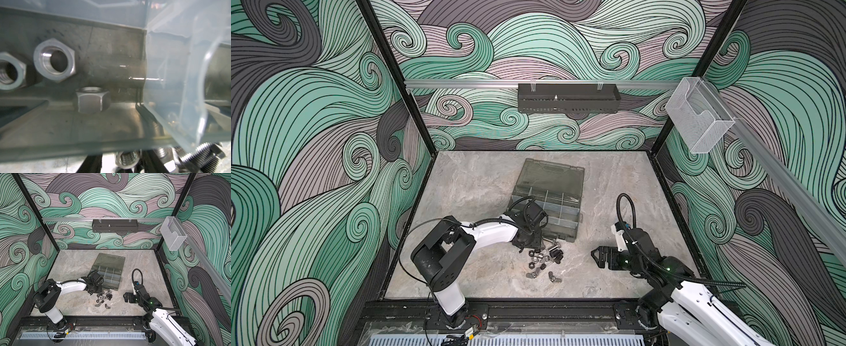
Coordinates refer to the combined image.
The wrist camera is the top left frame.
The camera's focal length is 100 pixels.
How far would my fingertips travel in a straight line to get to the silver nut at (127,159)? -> 16 millimeters
